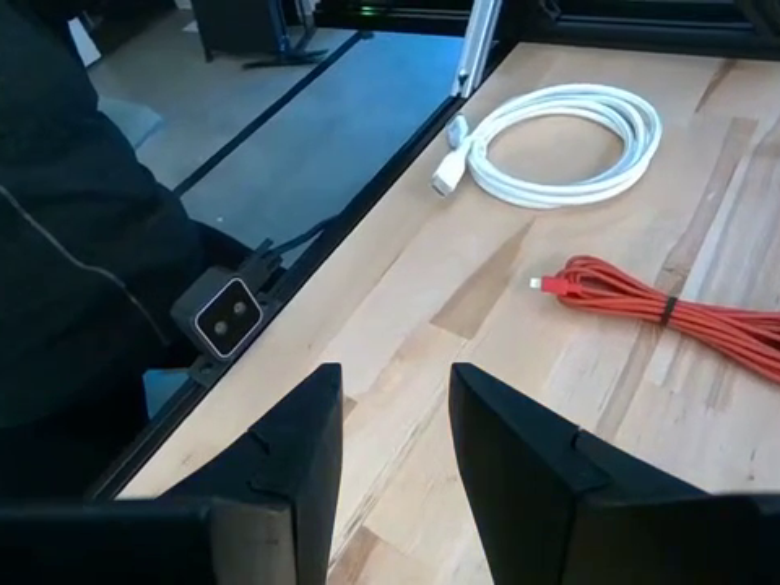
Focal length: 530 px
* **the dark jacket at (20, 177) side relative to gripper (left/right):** left
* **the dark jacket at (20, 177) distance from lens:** 0.405 meters
